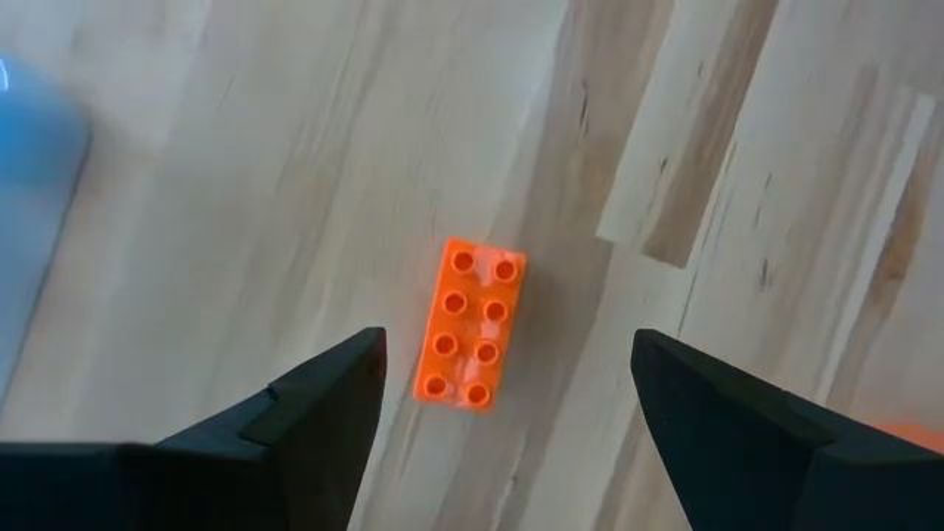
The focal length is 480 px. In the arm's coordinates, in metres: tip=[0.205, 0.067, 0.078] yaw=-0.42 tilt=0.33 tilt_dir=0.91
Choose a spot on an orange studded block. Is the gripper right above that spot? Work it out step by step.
Orange studded block: pixel (471, 325)
Where the gripper would land: (487, 315)
Offset right in the image ≈ -0.006 m
Offset up in the image ≈ -0.004 m
Image right, in the arm's axes = (cos(yaw), sin(yaw)) = (cos(-0.42), sin(-0.42)) = (0.913, -0.408)
Image up, in the arm's axes = (-sin(yaw), cos(yaw)) = (0.408, 0.913)
Move = offset right × image right + offset up × image up = -0.006 × (0.913, -0.408) + (-0.004) × (0.408, 0.913) = (-0.007, -0.001) m
New position = tip + move = (0.205, 0.067) + (-0.007, -0.001) = (0.198, 0.066) m
Length of the move = √((-0.007)² + (-0.001)²) = 0.007 m
Lined up (within 0.02 m)? 0.007 < 0.02, so yes
